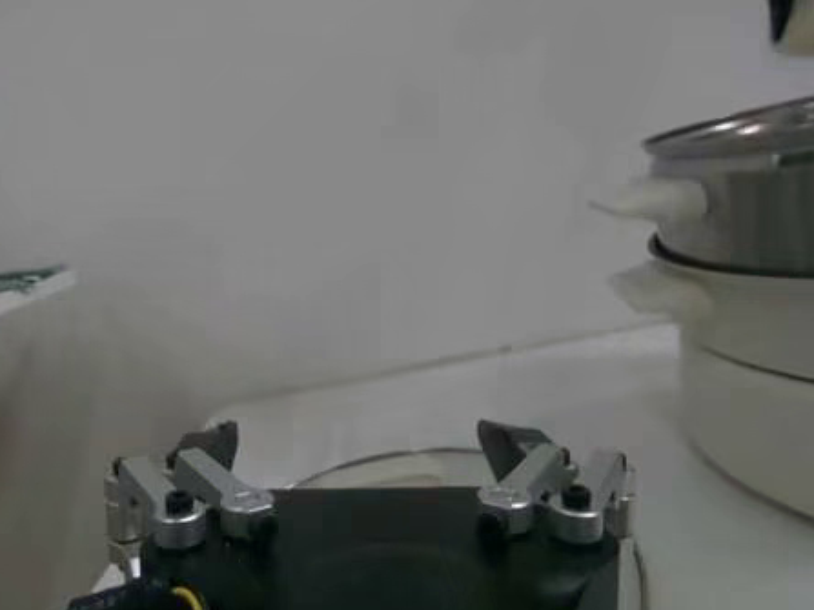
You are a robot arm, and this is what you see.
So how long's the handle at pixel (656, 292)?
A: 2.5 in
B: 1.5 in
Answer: A: 2.5 in
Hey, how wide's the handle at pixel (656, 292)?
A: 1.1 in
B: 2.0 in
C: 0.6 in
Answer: A: 1.1 in
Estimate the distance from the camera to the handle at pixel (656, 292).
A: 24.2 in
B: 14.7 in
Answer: B: 14.7 in
